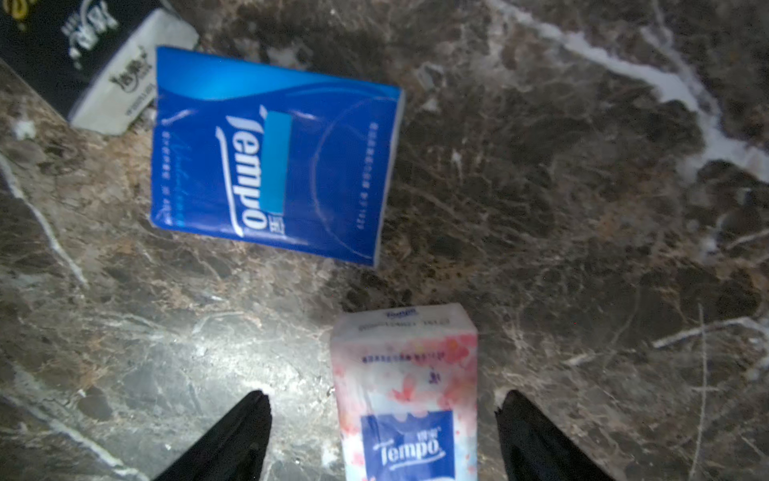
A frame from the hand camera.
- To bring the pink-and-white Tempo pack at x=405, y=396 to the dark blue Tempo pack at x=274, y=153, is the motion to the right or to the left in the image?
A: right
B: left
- B
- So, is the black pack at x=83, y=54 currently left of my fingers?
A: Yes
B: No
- A
